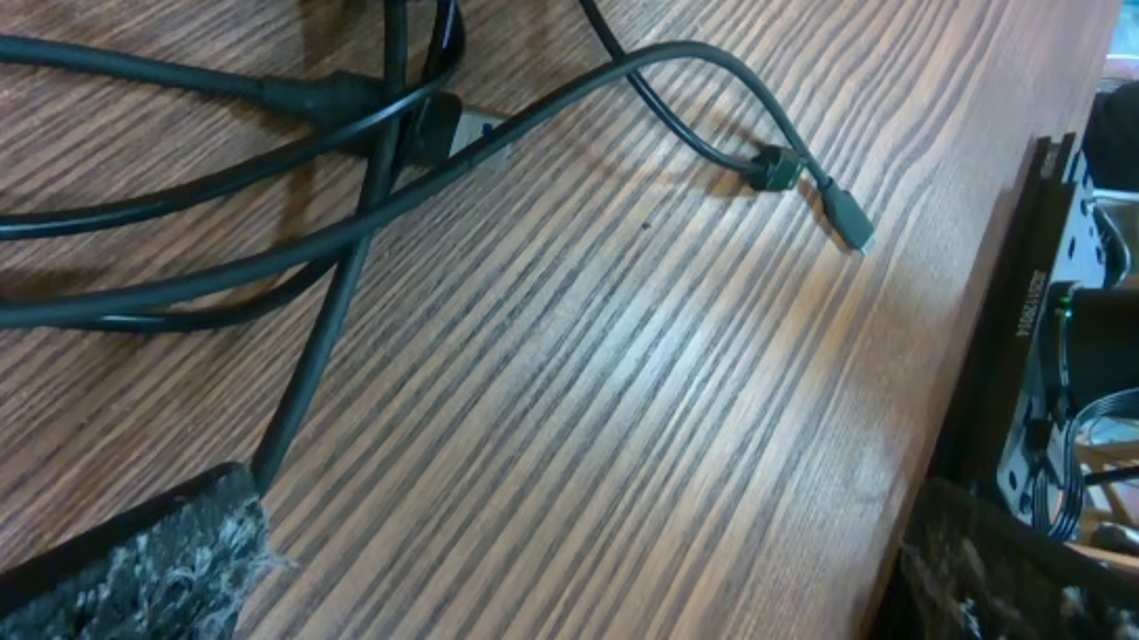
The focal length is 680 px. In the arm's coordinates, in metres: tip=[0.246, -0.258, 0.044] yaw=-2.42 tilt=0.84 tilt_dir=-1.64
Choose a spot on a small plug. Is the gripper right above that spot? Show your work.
Small plug: pixel (845, 212)
Going straight down, the gripper lands at: (406, 443)
Error right in the image ~ 0.172 m
Error up in the image ~ 0.070 m
Image right, in the arm's axes = (cos(yaw), sin(yaw)) = (cos(-2.42), sin(-2.42)) = (-0.751, -0.661)
Image up, in the arm's axes = (-sin(yaw), cos(yaw)) = (0.661, -0.751)
Move = error right * image right + error up * image up = 0.172 * (-0.751, -0.661) + 0.070 * (0.661, -0.751) = (-0.083, -0.166) m
Goal = tip + move = (0.246, -0.258) + (-0.083, -0.166) = (0.163, -0.424) m
Distance to move = sqrt((-0.083)**2 + (-0.166)**2) = 0.186 m
Lined up (within 0.02 m)? 0.186 >= 0.02, so no
